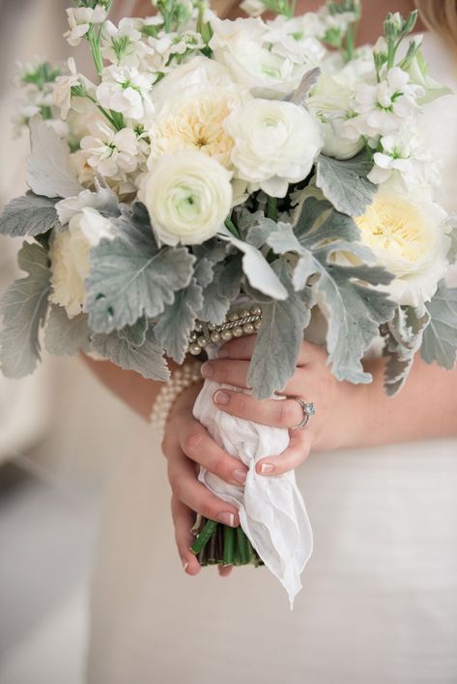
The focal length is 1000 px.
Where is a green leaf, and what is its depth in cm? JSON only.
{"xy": [337, 282], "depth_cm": 70.2}
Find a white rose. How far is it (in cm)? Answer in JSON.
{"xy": [407, 244], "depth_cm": 75.0}
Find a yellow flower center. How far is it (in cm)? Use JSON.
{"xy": [195, 129], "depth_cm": 72.8}
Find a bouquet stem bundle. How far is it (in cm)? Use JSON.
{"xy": [223, 545], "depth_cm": 84.8}
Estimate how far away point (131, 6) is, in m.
1.06
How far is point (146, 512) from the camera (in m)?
1.11
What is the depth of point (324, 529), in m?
0.98
